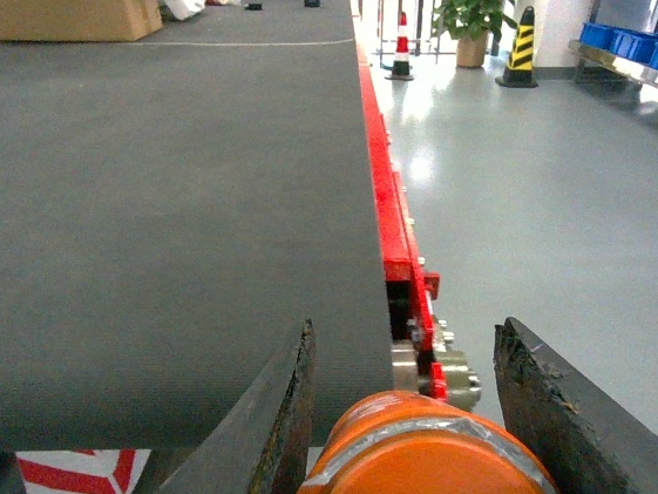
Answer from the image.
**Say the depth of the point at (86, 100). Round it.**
The depth is 104 cm.

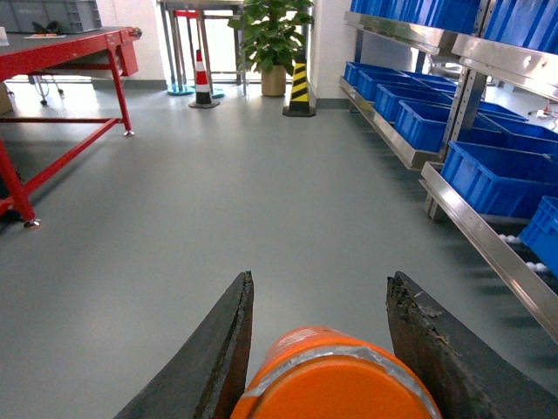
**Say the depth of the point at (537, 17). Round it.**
The depth is 109 cm.

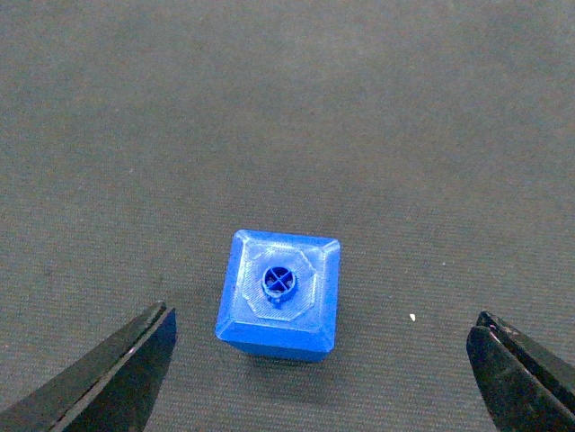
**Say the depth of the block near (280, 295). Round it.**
The depth is 13 cm.

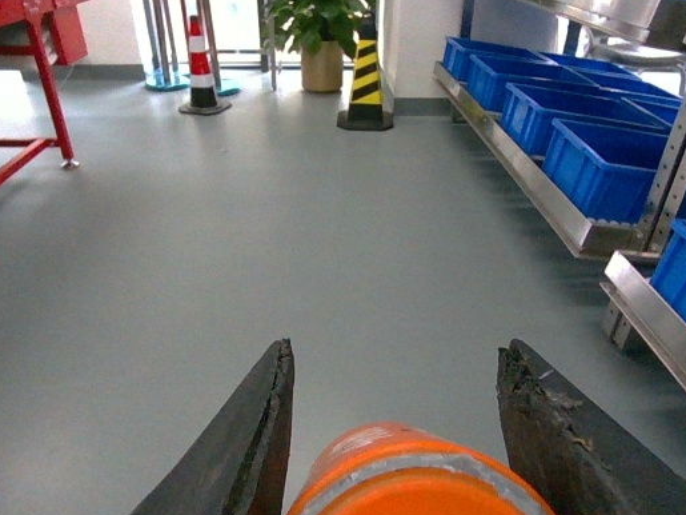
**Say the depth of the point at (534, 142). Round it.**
The depth is 196 cm.

